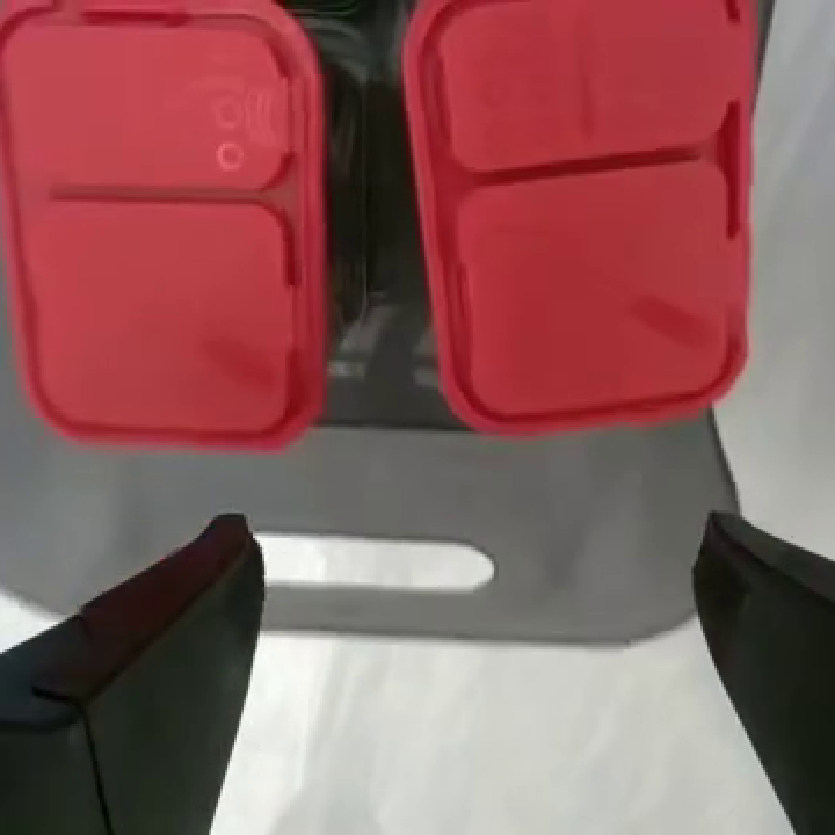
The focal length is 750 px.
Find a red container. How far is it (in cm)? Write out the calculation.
Position in the image: (151, 96)
Edge pixels: (1, 223), (323, 223)
Span in pixels = 323 - 1 = 322 px
Actual span ~ 4.3 cm
Depth = focal length * actual span / span in pixels = 750 * 4.3 / 322 = 10.0 cm
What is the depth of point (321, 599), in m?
0.225
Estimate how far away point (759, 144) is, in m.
0.181
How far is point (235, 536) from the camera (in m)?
0.098
